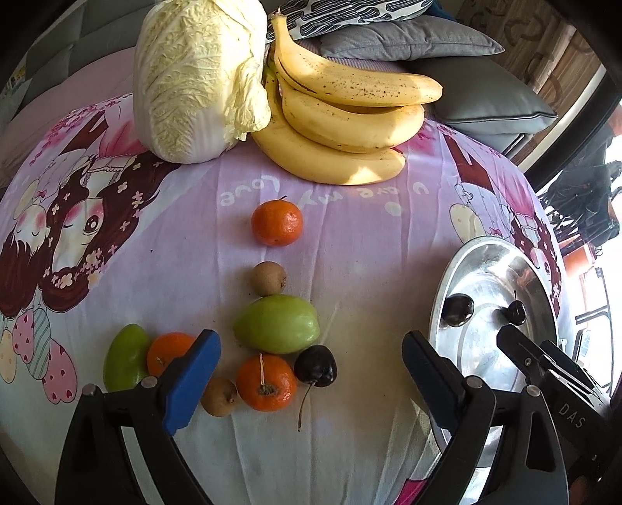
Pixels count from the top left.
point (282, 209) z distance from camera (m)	0.16
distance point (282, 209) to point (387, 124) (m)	0.13
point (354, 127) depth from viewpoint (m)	0.18
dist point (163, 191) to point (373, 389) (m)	0.24
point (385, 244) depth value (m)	0.20
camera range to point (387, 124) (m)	0.18
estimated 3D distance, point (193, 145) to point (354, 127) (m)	0.14
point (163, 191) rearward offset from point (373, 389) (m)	0.03
